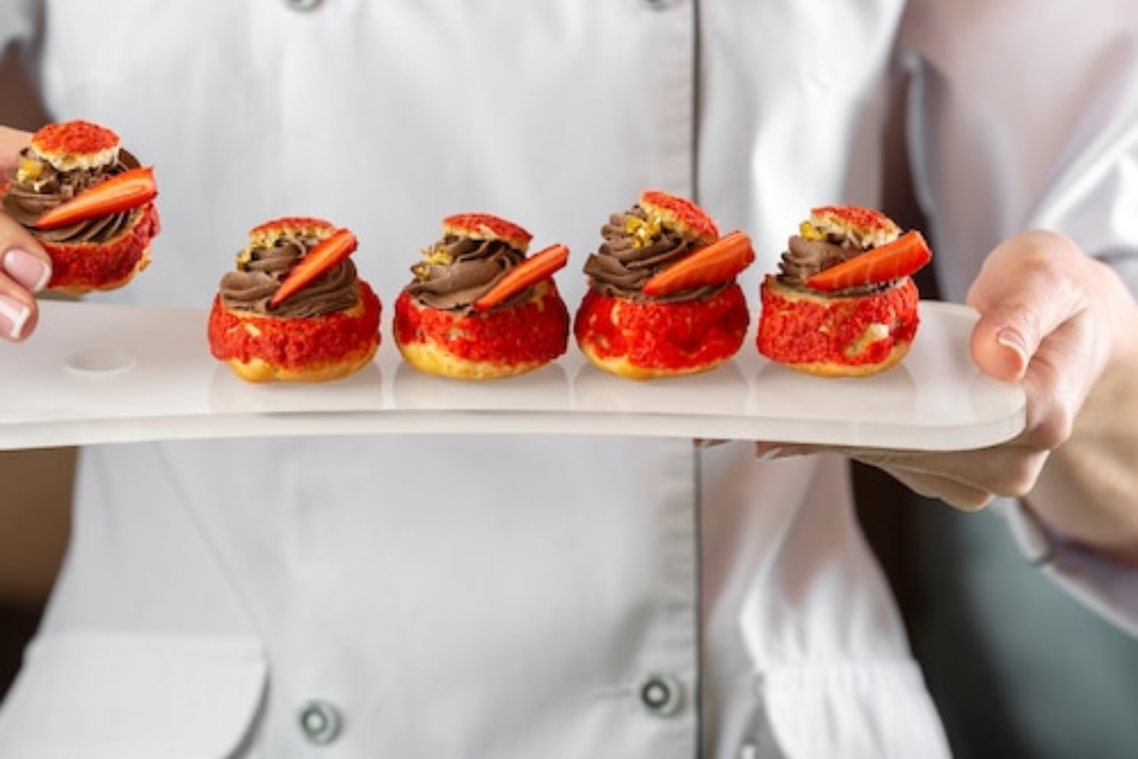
Q1. How far back from the lens is the dessert pastry at <663, 291>?
(A) 570.8 cm
(B) 299.3 cm
(C) 157.0 cm
(D) 82.3 cm
A1. (D)

Q2. I need the length of the strawberry slice at <876, 266>.
(A) 5.6 cm
(B) 3.5 cm
A2. (B)

Q3. How wide is the strawberry slice at <876, 266> where the fingers would close on it?
A3. 1.0 cm

Q4. Quick check: the dessert pastry at <663, 291> wider than 10 cm?
(A) Yes
(B) No
A4. (B)

